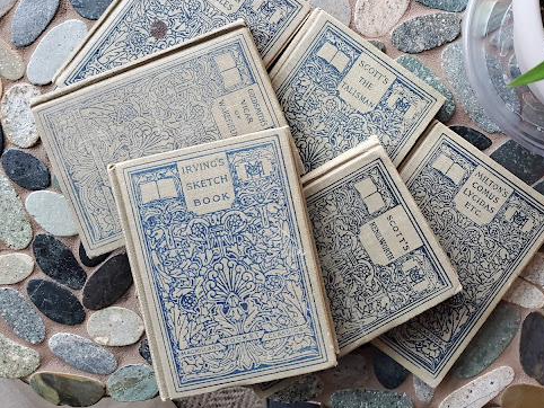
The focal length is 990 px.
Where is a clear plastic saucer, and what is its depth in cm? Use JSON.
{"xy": [502, 69], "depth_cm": 62.5}
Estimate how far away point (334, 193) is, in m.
0.610
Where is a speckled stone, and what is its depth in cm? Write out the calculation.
Location: (464, 87)
Opposite edges: (445, 49), (485, 131)
Span in pixels = √((485 − 445)² + (131 − 49)²) = 91 px
Actual span ≈ 5.9 cm
Depth = focal length × actual span / span in pixels = 990 × 5.9 / 91 = 64.2 cm
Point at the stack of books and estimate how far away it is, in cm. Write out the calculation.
Location: (277, 179)
Opposite edges: (87, 40), (471, 333)
Span in pixels = √((471 − 87)² + (333 − 40)²) = 483 px
Actual span ≈ 29.9 cm
Depth = focal length × actual span / span in pixels = 990 × 29.9 / 483 = 61.3 cm
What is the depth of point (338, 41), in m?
0.626
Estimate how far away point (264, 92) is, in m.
0.613
